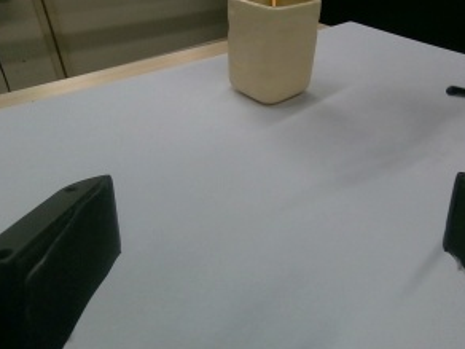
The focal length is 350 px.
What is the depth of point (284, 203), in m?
0.277
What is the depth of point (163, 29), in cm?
161.9
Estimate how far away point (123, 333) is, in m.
0.191
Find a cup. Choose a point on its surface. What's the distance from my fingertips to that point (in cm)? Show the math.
Where the fingertips would meet: pixel (276, 187), depth ~ 11.4 cm
Cup: pixel (274, 43), depth ~ 35.8 cm
Ahead = object depth - fingertip depth = 35.8 - 11.4 = 24.4 cm
Right of the fingertips ~ 1.9 cm
Down from the fingertips ~ -13.2 cm
Total distance = sqrt(ahead**2 + right**2 + down**2) = sqrt(24.4**2 + 1.9**2 + (-13.2)**2) = 27.8 cm
